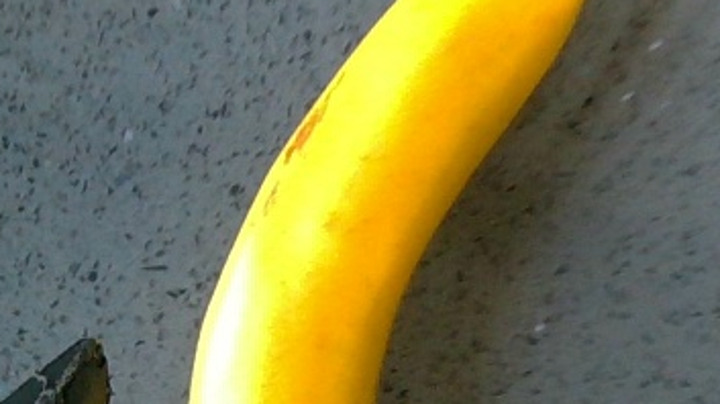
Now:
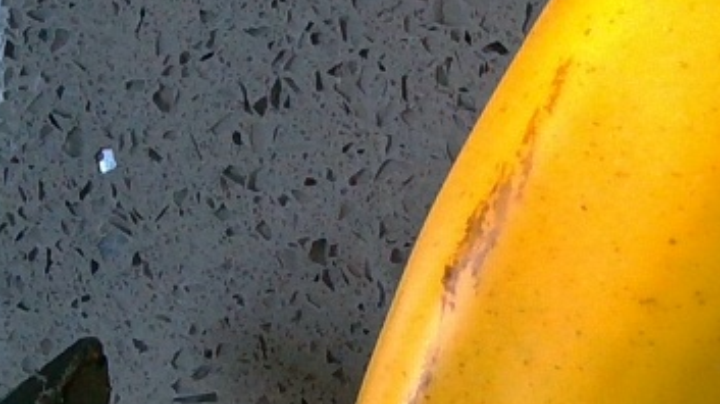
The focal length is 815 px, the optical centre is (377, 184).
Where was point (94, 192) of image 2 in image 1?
[119, 149]
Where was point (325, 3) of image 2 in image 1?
[255, 65]
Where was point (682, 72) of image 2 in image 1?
[387, 75]
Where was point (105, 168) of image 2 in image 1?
[127, 137]
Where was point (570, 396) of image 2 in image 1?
[332, 196]
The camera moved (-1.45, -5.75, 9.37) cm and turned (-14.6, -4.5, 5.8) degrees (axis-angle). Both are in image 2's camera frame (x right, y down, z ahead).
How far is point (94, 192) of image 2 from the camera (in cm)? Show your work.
Match in image 1: (119, 149)
Lens distortion: small
Without the rotation = (119, 149) rotated by (14.6, 4.5, -5.8) degrees = (166, -38)
Disparity in y = -38 − 192 = -230 px
Pixels from centre = -38 − 184 = -222 px
Depth = (focal length × move down − pixels from centre × move ahead) ÷ disparity = (815 × (-5.75) − (-222) × 9.37) ÷ (-230) = (-4686.25 − (-2080.14)) ÷ (-230) = -2606.11 ÷ (-230) = 11.3 cm
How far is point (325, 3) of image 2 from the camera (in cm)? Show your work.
Match in image 1: (255, 65)
Lens distortion: small
Without the rotation = (255, 65) rotated by (14.6, 4.5, -5.8) degrees = (291, -147)
Disparity in y = -147 − 3 = -150 px
Pixels from centre = -147 − 184 = -331 px
Depth = (focal length × move down − pixels from centre × move ahead) ÷ disparity = (815 × (-5.75) − (-331) × 9.37) ÷ (-150) = (-4686.25 − (-3101.47)) ÷ (-150) = -1584.78 ÷ (-150) = 10.6 cm
